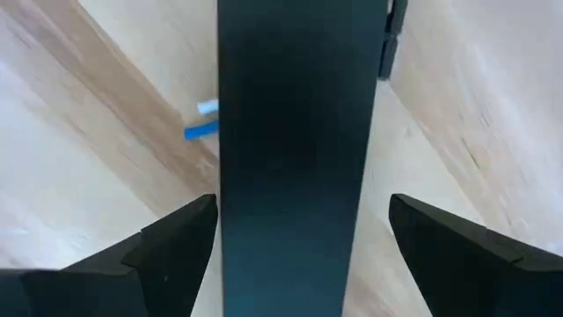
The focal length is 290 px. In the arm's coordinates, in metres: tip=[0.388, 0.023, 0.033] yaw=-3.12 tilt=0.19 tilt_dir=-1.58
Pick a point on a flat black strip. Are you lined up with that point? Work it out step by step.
Flat black strip: pixel (295, 158)
Going straight down, the gripper lands at: (302, 187)
Offset right in the image ~ -0.004 m
Offset up in the image ~ 0.014 m
Image right, in the arm's axes = (cos(yaw), sin(yaw)) = (cos(-3.12), sin(-3.12)) = (-1.000, -0.022)
Image up, in the arm's axes = (-sin(yaw), cos(yaw)) = (0.022, -1.000)
Move = offset right * image right + offset up * image up = -0.004 * (-1.000, -0.022) + 0.014 * (0.022, -1.000) = (0.004, -0.014) m
New position = tip + move = (0.388, 0.023) + (0.004, -0.014) = (0.392, 0.009) m
Length of the move = sqrt(0.004**2 + (-0.014)**2) = 0.015 m
Lined up (within 0.02 m)? 0.015 < 0.02, so yes
